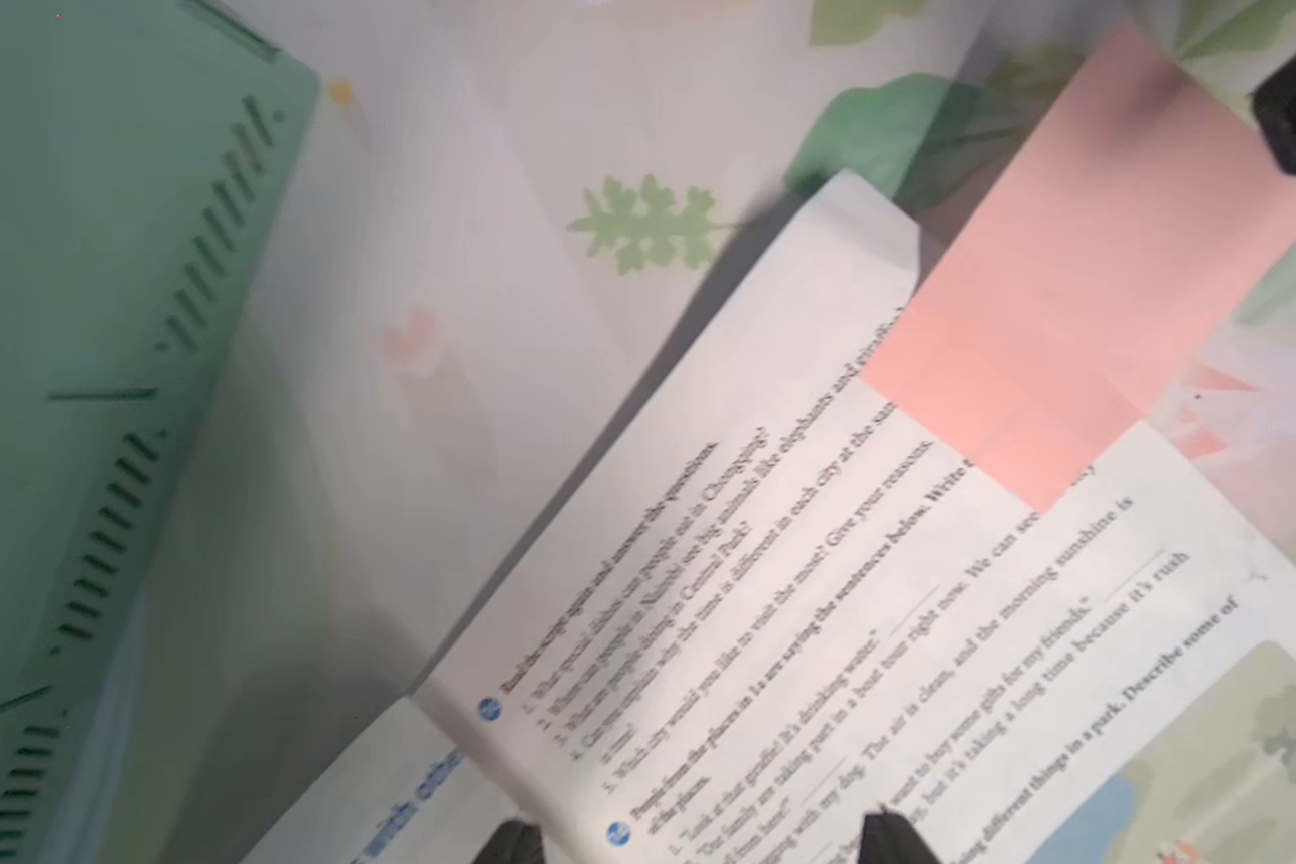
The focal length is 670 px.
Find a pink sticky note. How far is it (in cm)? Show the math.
Pixel: (1114, 325)
Endpoints: (989, 195), (1186, 361)
Span in the image = √((1186 - 989)² + (361 - 195)²) = 258 px
Real span ≈ 5.5 cm
Distance from the camera = focal length × real span / span in the image = 670 × 5.5 / 258 = 14.3 cm
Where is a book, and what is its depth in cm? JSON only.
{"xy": [793, 634], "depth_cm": 16.3}
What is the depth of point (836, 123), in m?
0.156
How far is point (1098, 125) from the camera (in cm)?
14.3
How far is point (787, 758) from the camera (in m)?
0.165
